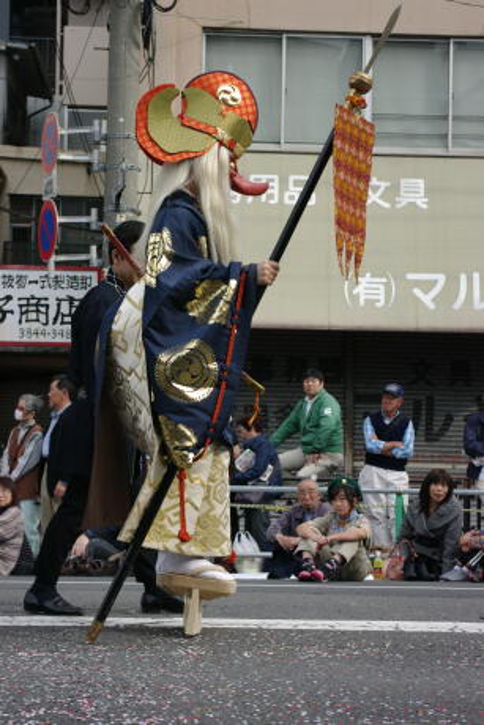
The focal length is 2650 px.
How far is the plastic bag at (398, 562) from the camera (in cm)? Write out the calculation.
Opposite edges: (404, 538), (393, 580)
Physical size ≈ 28.1 cm
Apparent size = √((404 - 393)² + (580 - 538)²) = 43 px
Depth = focal length × physical size / apparent size = 2650 × 28.1 / 43 = 1731.7 cm
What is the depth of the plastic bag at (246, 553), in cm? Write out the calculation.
Opposite edges: (245, 532), (250, 574)
Physical size ≈ 30.2 cm
Apparent size = √((250 - 245)² + (574 - 532)²) = 42 px
Depth = focal length × physical size / apparent size = 2650 × 30.2 / 42 = 1905.5 cm
